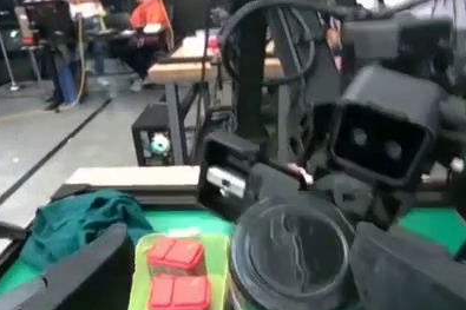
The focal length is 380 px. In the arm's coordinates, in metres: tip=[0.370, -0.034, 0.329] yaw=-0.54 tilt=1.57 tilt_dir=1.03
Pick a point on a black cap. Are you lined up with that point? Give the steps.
Black cap: at (288, 258)
Going straight down, the gripper lands at: (244, 305)
Gap right in the image: about 0.016 m
Gap up in the image: about 0.011 m
Image right, in the arm's axes = (cos(yaw), sin(yaw)) = (cos(-0.54), sin(-0.54)) = (0.858, -0.514)
Image up, in the arm's axes = (-sin(yaw), cos(yaw)) = (0.514, 0.858)
Move = gap right * image right + gap up * image up = 0.016 * (0.858, -0.514) + 0.011 * (0.514, 0.858) = (0.019, 0.001) m
New position = tip + move = (0.370, -0.034) + (0.019, 0.001) = (0.389, -0.033) m
Distance to move = sqrt(0.019^2 + 0.001^2) = 0.019 m
Lined up (within 0.02 m)? 0.019 < 0.02, so yes
